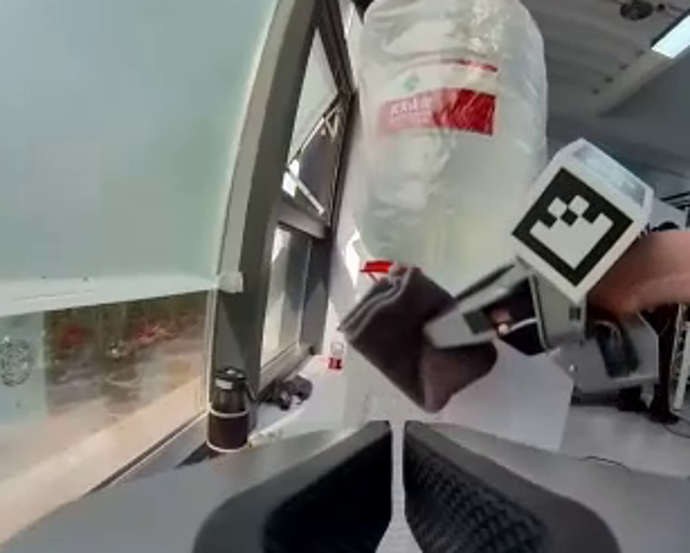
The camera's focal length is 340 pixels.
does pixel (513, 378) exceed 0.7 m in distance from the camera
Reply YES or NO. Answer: NO
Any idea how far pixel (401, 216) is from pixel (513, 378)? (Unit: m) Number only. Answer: 0.235
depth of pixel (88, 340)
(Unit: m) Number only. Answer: 0.591
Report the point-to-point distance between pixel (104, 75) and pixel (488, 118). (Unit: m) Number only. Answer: 0.573
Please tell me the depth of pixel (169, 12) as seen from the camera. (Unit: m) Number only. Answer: 0.514
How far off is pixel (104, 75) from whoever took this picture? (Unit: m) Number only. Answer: 0.434
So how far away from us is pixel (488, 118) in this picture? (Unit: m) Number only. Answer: 0.367
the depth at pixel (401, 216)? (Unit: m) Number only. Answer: 0.414
